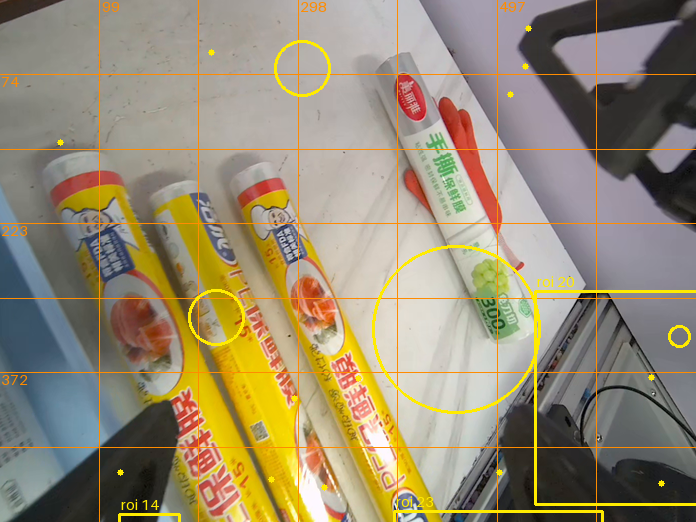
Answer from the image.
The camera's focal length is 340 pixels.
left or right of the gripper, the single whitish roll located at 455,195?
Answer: right
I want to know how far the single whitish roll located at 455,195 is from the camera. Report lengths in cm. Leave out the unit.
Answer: 35.0
